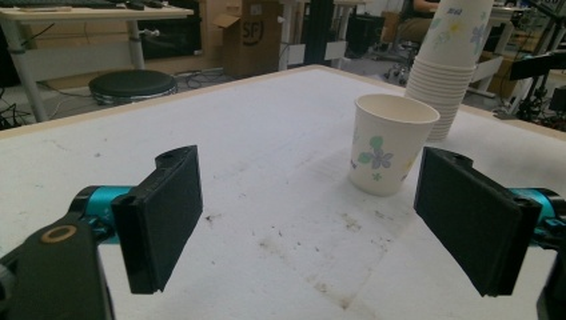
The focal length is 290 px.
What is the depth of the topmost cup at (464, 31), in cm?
32.3
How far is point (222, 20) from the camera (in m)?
2.47
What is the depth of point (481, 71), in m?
2.32
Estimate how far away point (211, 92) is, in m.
0.49
